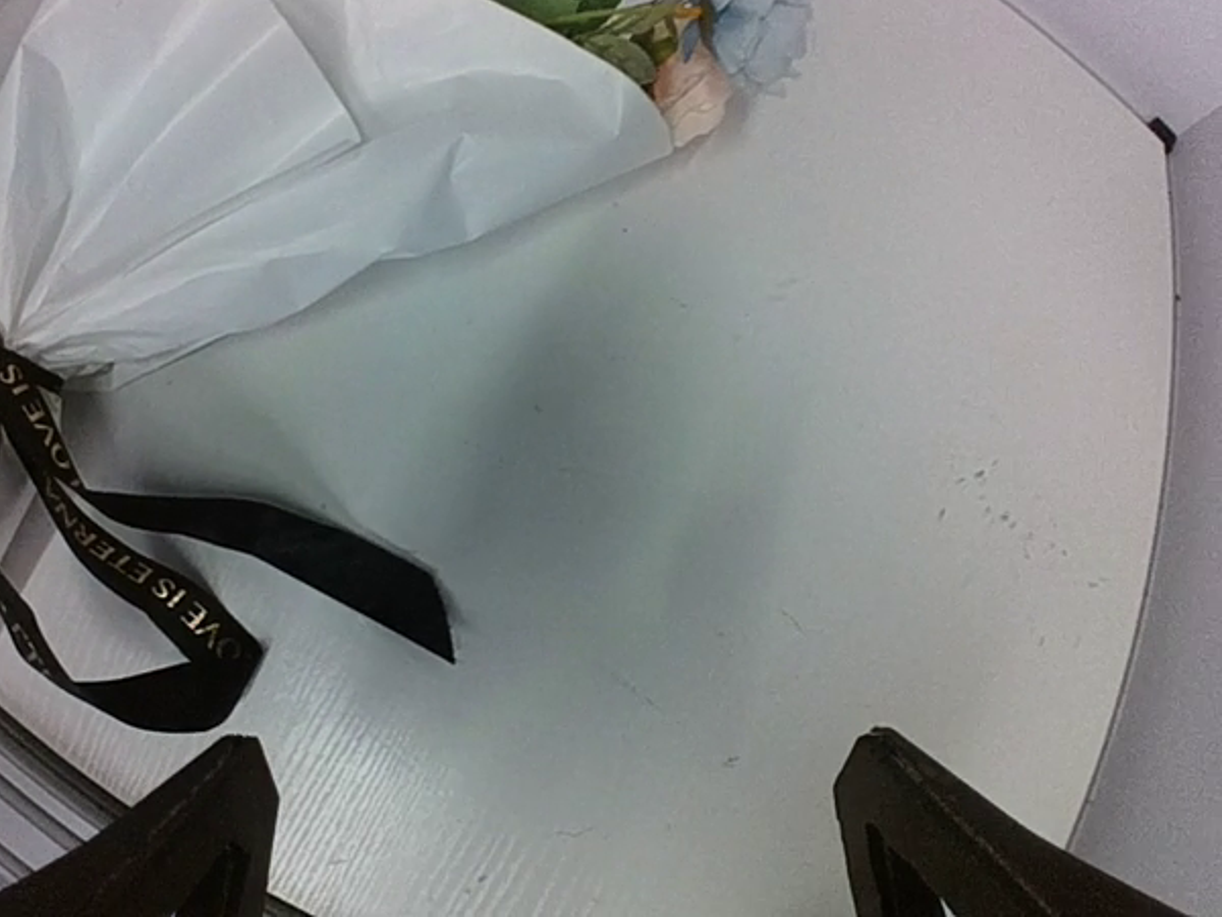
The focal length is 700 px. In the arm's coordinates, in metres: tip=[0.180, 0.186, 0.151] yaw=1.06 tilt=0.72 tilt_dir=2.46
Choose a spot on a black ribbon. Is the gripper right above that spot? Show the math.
Black ribbon: at (184, 697)
Spot straight below the gripper: (498, 674)
Offset right in the image ~ -0.110 m
Offset up in the image ~ -0.010 m
Image right, in the arm's axes = (cos(yaw), sin(yaw)) = (cos(1.06), sin(1.06)) = (0.489, 0.872)
Image up, in the arm's axes = (-sin(yaw), cos(yaw)) = (-0.872, 0.489)
Move = offset right * image right + offset up * image up = -0.110 * (0.489, 0.872) + (-0.010) * (-0.872, 0.489) = (-0.045, -0.101) m
Goal = tip + move = (0.180, 0.186) + (-0.045, -0.101) = (0.135, 0.085) m
Length of the move = sqrt((-0.045)**2 + (-0.101)**2) = 0.111 m
Lined up (within 0.02 m)? 0.111 >= 0.02, so no
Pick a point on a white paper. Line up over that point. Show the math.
White paper: at (233, 123)
Spot straight below the gripper: (498, 674)
Offset right in the image ~ -0.097 m
Offset up in the image ~ 0.177 m
Image right, in the arm's axes = (cos(yaw), sin(yaw)) = (cos(1.06), sin(1.06)) = (0.489, 0.872)
Image up, in the arm's axes = (-sin(yaw), cos(yaw)) = (-0.872, 0.489)
Move = offset right * image right + offset up * image up = -0.097 * (0.489, 0.872) + 0.177 * (-0.872, 0.489) = (-0.202, 0.002) m
Goal = tip + move = (0.180, 0.186) + (-0.202, 0.002) = (-0.022, 0.188) m
Length of the move = sqrt((-0.202)**2 + 0.002**2) = 0.202 m
Lined up already (within 0.02 m)? 0.202 >= 0.02, so no
